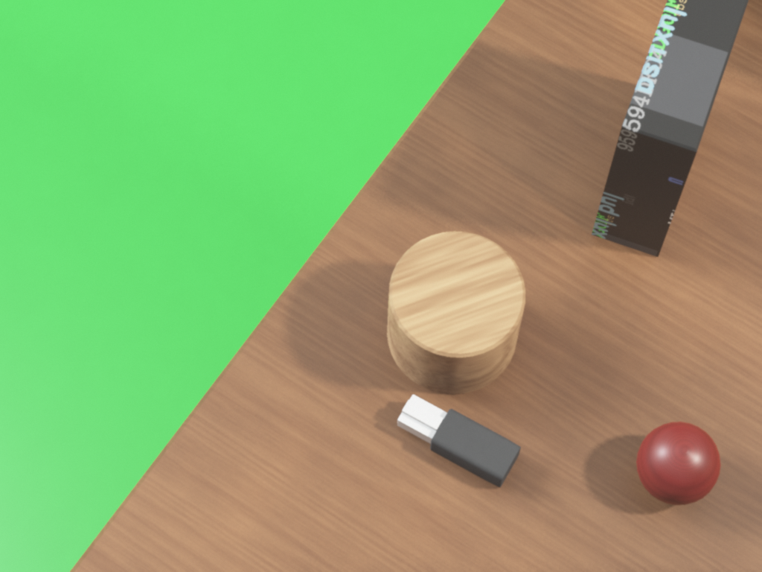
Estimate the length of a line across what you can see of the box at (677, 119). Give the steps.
Physical size ≈ 2.7 cm
Opposite edges: (630, 103), (704, 129)
Apparent size = sqrt((704 - 630)^2 + (129 - 103)^2) = 78 px
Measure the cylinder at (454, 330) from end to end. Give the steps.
Physical size ≈ 6.2 cm
Opposite edges: (452, 393), (459, 231)
Apparent size = sqrt((459 - 452)^2 + (393 - 231)^2) = 162 px
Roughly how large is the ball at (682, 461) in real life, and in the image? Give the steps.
Physical size ≈ 2.9 cm
Opposite edges: (639, 476), (717, 450)
Apparent size = sqrt((717 - 639)^2 + (476 - 450)^2) = 82 px
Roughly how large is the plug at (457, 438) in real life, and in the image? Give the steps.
Physical size ≈ 4.6 cm
Opposite edges: (403, 409), (511, 467)
Apparent size = sqrt((511 - 403)^2 + (467 - 409)^2) = 123 px
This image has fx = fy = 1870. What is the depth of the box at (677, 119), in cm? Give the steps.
Depth = focal length * physical size / apparent size = 1870 * 2.7 / 78 = 64.7 cm
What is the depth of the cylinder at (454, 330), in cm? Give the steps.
Depth = focal length * physical size / apparent size = 1870 * 6.2 / 162 = 71.6 cm
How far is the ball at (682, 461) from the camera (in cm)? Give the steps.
Depth = focal length * physical size / apparent size = 1870 * 2.9 / 82 = 66.1 cm
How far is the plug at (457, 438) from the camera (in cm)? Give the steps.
Depth = focal length * physical size / apparent size = 1870 * 4.6 / 123 = 69.9 cm
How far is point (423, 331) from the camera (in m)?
0.676
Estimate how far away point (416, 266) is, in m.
0.686
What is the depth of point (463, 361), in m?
0.677
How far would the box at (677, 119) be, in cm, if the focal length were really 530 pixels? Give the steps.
Depth = focal length * physical size / apparent size = 530 * 2.7 / 78 = 18.3 cm
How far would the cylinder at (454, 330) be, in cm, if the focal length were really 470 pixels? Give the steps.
Depth = focal length * physical size / apparent size = 470 * 6.2 / 162 = 18.0 cm
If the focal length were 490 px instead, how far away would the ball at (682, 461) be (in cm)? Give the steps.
Depth = focal length * physical size / apparent size = 490 * 2.9 / 82 = 17.3 cm
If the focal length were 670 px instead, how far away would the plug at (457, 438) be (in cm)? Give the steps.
Depth = focal length * physical size / apparent size = 670 * 4.6 / 123 = 25.1 cm
